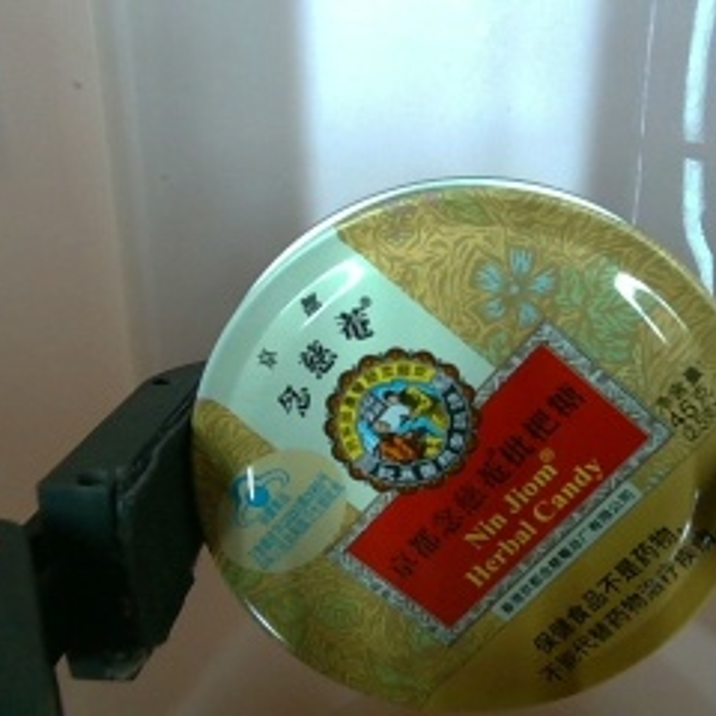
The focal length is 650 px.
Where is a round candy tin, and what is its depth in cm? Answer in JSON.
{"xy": [475, 410], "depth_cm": 6.9}
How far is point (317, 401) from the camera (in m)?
0.07
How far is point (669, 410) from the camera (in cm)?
7.0
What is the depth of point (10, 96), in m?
0.12
